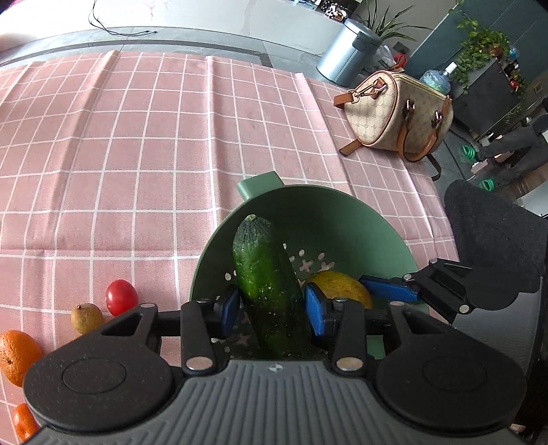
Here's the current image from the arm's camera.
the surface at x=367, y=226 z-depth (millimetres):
220
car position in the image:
Car not found
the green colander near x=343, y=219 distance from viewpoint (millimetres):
222
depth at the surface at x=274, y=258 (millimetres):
134
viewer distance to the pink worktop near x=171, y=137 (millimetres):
260
